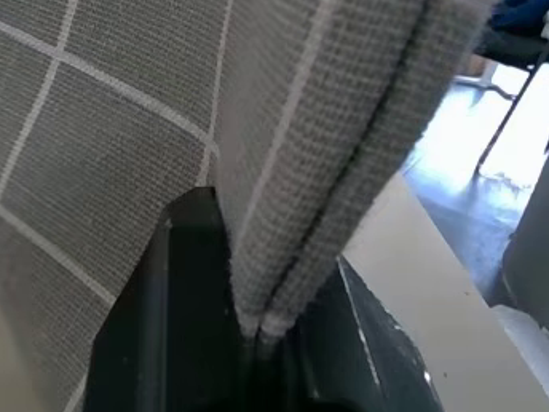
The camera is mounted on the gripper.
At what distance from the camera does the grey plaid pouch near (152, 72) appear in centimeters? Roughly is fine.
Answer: Approx. 10 cm
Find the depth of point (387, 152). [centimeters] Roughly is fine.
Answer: Approx. 6 cm
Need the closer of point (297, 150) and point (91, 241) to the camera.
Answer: Point (297, 150)
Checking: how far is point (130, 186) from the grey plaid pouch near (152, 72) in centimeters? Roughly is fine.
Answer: Approx. 2 cm
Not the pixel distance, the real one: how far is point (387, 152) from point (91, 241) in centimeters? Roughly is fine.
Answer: Approx. 7 cm
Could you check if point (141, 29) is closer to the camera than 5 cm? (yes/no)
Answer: No
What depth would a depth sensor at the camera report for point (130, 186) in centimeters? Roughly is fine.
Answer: Approx. 10 cm
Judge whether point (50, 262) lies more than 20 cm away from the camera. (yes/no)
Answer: No
